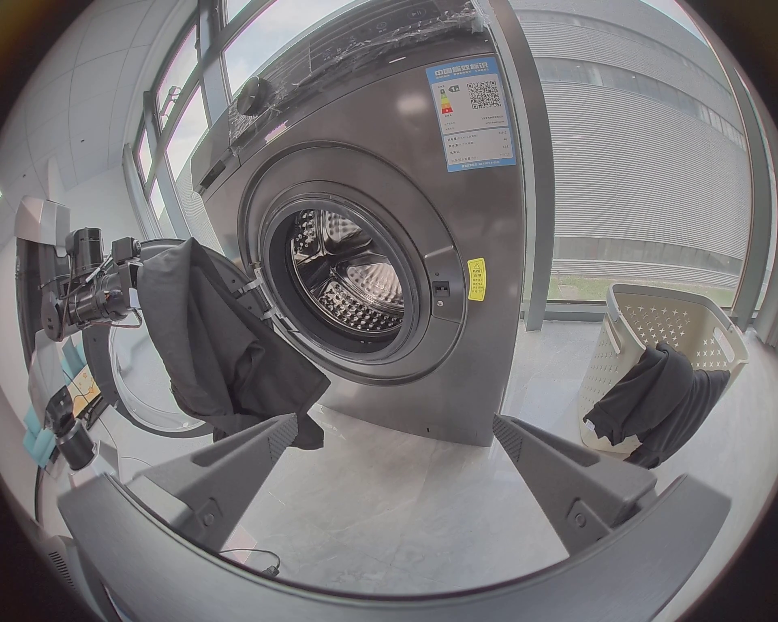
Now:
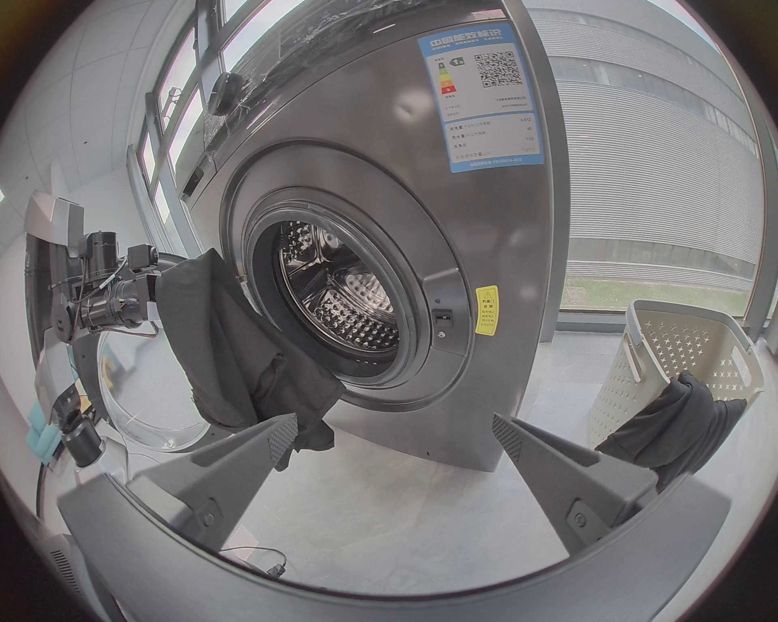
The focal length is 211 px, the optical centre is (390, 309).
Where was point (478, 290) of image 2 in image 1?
[469, 262]
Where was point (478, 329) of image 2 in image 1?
[470, 296]
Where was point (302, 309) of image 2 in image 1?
[310, 295]
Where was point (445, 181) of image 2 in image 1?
[443, 178]
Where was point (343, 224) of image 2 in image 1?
[359, 210]
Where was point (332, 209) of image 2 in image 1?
[349, 199]
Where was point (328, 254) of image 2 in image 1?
[330, 247]
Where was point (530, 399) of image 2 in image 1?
[522, 379]
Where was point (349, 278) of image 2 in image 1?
[350, 271]
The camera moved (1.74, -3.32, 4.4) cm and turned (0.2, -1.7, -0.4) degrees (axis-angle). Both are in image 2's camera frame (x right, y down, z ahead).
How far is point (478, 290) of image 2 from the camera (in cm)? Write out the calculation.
Match in image 1: (469, 262)
Lens distortion: small
With the camera's turn undone = (469, 262) rotated by (-0.2, 1.7, 0.4) degrees = (476, 263)
Parallax in y = 263 - 290 = -27 px
Pixels from centre = 263 - 309 = -46 px
Depth = (focal length * move down - pixels from centre * move ahead) / parallax = (211 * (-3.32) - (-46) * 4.4) / (-27) = (-700.52 - (-202.4)) / (-27) = -498.12 / (-27) = 18.4 cm
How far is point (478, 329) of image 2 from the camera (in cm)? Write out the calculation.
Match in image 1: (470, 296)
Lens distortion: small
With the camera's turn undone = (470, 296) rotated by (-0.2, 1.7, 0.4) degrees = (477, 297)
Parallax in y = 297 - 329 = -32 px
Pixels from centre = 297 - 309 = -12 px
Depth = (focal length * move down - pixels from centre * move ahead) / parallax = (211 * (-3.32) - (-12) * 4.4) / (-32) = (-700.52 - (-52.8)) / (-32) = -647.72 / (-32) = 20.2 cm
